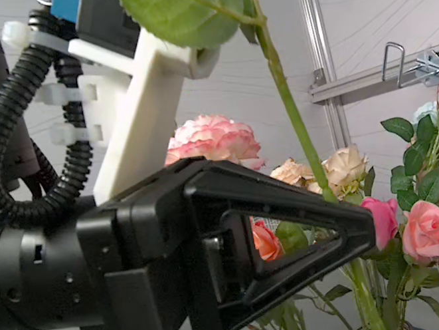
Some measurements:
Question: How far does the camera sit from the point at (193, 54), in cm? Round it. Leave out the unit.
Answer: 20

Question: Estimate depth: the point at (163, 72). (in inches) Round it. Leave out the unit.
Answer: 8

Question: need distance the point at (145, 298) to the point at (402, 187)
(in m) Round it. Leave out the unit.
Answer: 0.57

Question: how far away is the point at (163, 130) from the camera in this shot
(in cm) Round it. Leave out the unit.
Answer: 21

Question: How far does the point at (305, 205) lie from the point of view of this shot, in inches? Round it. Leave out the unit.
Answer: 8

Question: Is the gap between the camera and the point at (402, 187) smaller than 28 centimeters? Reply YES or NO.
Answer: NO.

